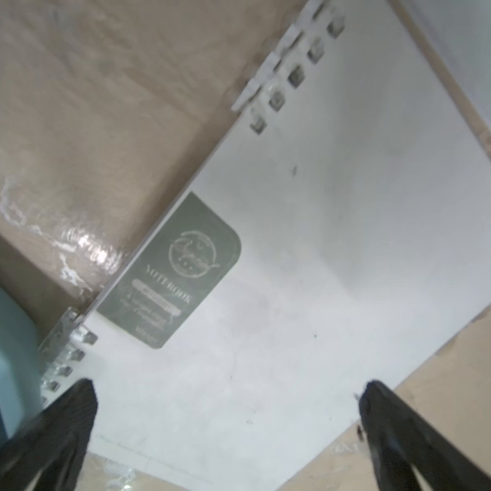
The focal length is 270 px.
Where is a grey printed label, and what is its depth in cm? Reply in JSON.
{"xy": [189, 256], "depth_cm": 11.3}
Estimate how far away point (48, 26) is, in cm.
8.6
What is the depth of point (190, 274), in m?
0.116
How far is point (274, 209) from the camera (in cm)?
11.1
